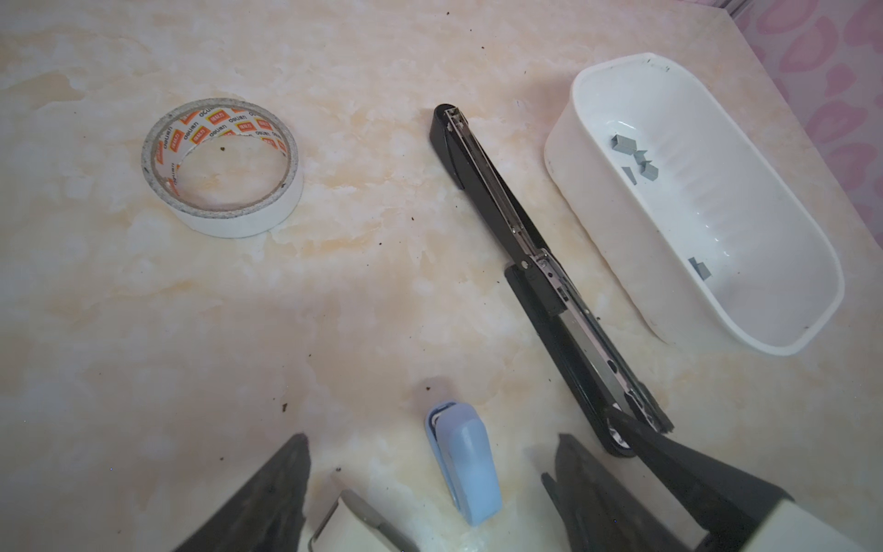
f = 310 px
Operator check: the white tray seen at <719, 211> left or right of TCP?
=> The lateral correction needed for the white tray seen at <719, 211> is to the right.
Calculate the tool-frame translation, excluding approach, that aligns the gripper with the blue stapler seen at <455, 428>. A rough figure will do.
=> To center the blue stapler seen at <455, 428> on the tool axis, the gripper moves 2 centimeters right and 6 centimeters down.
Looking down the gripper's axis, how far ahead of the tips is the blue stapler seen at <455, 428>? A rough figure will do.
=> The forward offset of the blue stapler seen at <455, 428> from the gripper's fingertips along the gripper's axis is 5 centimeters.
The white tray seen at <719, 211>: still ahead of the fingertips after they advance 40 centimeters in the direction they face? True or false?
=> false
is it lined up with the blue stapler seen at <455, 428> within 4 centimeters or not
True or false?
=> false
